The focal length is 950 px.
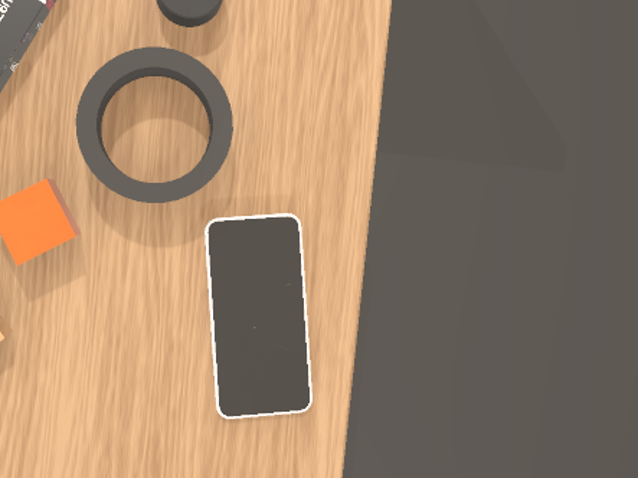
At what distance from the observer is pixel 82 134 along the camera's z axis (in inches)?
23.77

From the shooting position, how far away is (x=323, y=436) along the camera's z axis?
2.258 feet

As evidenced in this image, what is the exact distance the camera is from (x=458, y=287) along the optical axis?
1.341m

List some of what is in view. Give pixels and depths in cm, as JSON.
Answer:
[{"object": "phone", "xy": [258, 316], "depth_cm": 66.8}]

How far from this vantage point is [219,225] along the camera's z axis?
0.661m

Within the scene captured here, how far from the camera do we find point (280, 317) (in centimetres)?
67.1

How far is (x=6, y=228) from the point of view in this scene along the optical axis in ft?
1.982

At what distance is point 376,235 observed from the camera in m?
1.319
